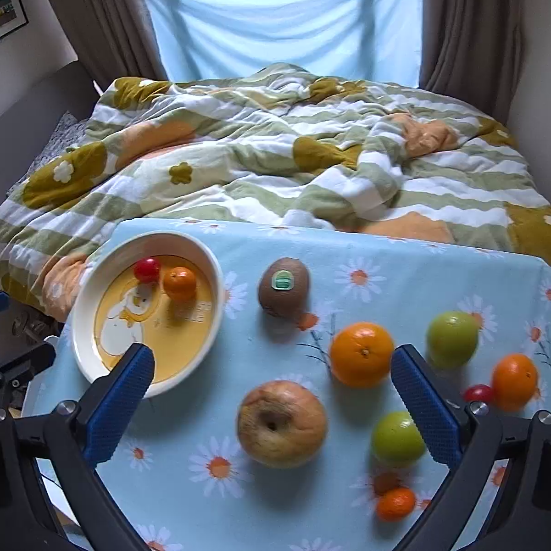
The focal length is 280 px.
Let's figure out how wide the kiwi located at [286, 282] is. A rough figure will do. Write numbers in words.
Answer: five centimetres
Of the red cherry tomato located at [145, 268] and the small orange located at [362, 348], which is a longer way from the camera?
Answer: the red cherry tomato
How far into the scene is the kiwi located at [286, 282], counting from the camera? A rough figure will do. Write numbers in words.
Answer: twenty-seven centimetres
